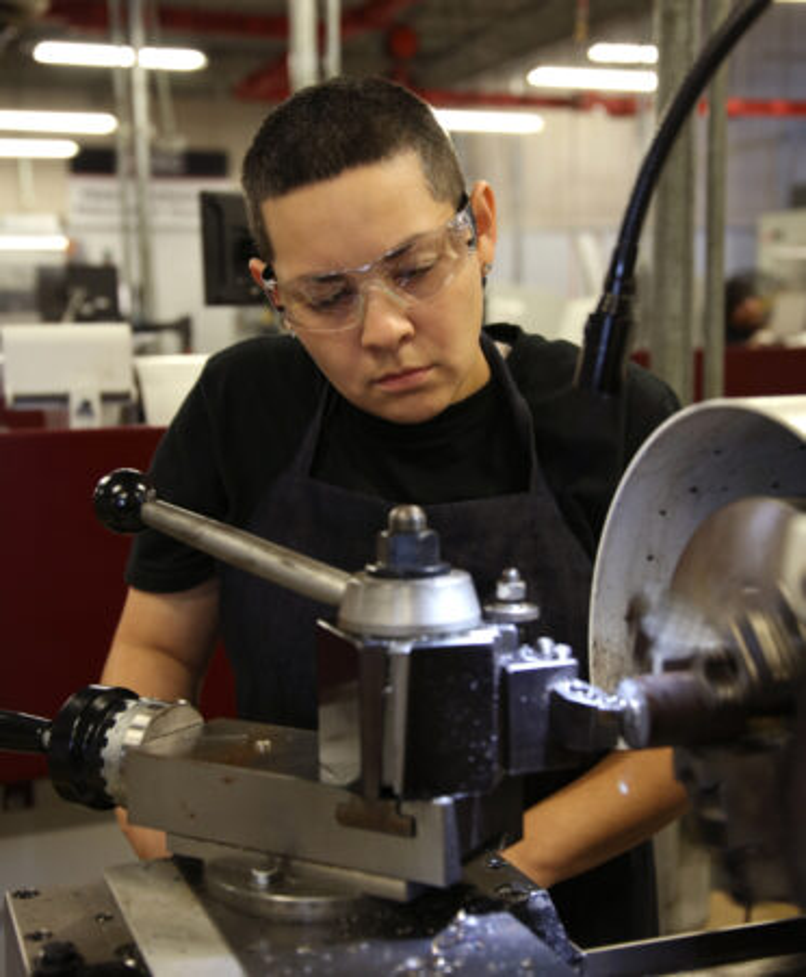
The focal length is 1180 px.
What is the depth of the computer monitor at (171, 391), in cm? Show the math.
Edge pixels: (165, 354), (165, 428)
Physical size ≈ 13.6 cm
Size in the image = 428 - 354 = 74 px
Distance from the camera = focal length × physical size / size in the image = 1180 × 13.6 / 74 = 216.9 cm
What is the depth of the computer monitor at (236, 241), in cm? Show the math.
Edge pixels: (227, 190), (234, 307)
Physical size ≈ 23.5 cm
Size in the image = √((234 - 227)² + (307 - 190)²) = 117 px
Distance from the camera = focal length × physical size / size in the image = 1180 × 23.5 / 117 = 237.0 cm
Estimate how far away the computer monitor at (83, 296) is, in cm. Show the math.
Edge pixels: (35, 292), (119, 292)
Physical size ≈ 29.9 cm
Size in the image = 119 - 35 = 84 px
Distance from the camera = focal length × physical size / size in the image = 1180 × 29.9 / 84 = 420.0 cm
